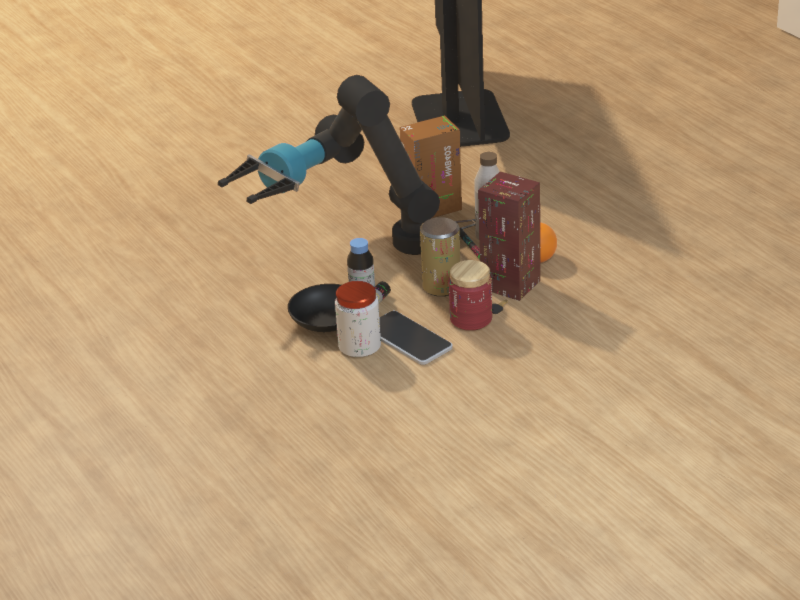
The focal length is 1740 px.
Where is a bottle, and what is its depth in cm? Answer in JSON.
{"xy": [360, 262], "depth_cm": 292.2}
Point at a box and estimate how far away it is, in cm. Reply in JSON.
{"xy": [436, 159], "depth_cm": 311.5}
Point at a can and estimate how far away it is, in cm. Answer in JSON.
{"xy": [438, 254], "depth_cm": 290.9}
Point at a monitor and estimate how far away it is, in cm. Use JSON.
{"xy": [465, 73], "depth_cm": 331.1}
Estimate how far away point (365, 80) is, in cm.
290.0
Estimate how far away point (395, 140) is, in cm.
294.9
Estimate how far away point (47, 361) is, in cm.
285.4
